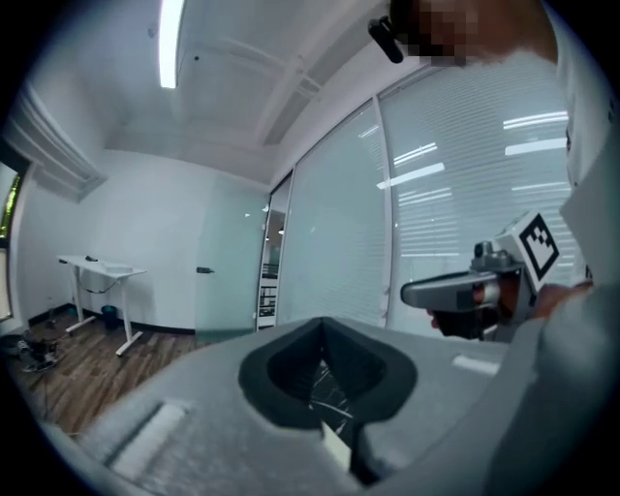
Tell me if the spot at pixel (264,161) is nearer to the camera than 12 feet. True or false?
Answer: True
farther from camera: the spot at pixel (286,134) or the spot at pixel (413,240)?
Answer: spot at pixel (286,134)
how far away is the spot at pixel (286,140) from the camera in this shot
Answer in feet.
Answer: 7
